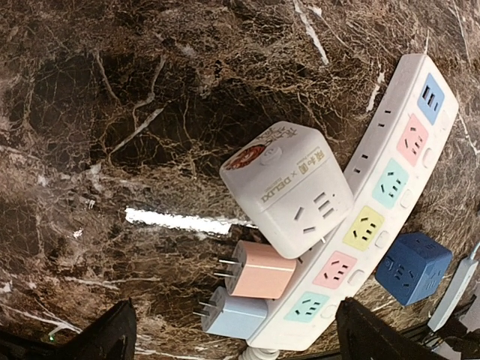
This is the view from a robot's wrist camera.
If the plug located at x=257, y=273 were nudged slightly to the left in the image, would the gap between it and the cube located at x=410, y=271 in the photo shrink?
No.

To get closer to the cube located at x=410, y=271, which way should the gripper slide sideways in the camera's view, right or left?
Right.

